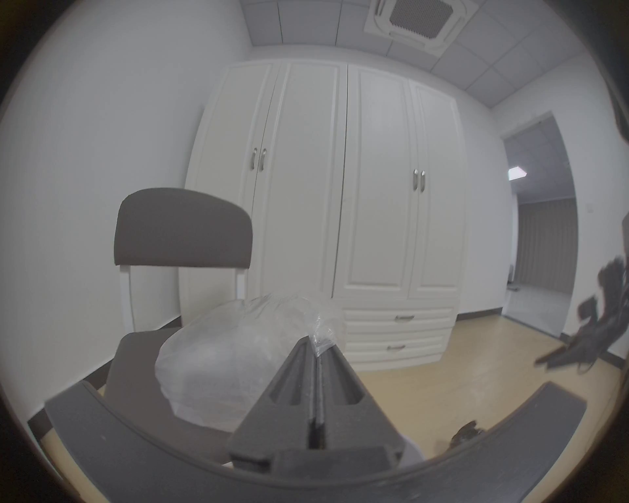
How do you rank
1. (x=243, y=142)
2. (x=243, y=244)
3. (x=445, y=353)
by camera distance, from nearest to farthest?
(x=243, y=244) → (x=243, y=142) → (x=445, y=353)

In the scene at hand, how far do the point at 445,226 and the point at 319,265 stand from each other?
707mm

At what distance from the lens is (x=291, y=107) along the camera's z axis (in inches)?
27.28

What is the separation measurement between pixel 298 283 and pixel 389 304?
0.458 metres

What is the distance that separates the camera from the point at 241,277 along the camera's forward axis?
51.5 cm

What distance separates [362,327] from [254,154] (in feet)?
3.246

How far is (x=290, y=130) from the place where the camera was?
2.312ft

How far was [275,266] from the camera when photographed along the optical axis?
75.3 centimetres

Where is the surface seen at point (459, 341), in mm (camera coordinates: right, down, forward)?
(1213, 741, 1039)

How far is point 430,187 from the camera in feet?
2.456

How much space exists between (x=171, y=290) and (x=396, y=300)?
1.296m

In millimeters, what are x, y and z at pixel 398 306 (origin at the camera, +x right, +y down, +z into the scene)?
(427, 272, 784)

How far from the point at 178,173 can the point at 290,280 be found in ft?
2.780

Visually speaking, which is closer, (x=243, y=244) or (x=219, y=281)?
(x=243, y=244)

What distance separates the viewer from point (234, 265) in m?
0.485

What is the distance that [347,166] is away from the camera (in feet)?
2.390

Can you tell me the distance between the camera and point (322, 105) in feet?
2.287

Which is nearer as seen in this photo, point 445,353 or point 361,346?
point 361,346

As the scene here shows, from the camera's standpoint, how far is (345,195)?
0.739 metres

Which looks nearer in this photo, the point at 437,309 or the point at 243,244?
the point at 243,244

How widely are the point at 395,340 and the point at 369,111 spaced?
1.231 meters

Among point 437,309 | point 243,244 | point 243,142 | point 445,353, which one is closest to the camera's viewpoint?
point 243,244

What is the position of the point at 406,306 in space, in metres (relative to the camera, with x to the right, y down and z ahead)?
(0.474, 0.278, 0.785)
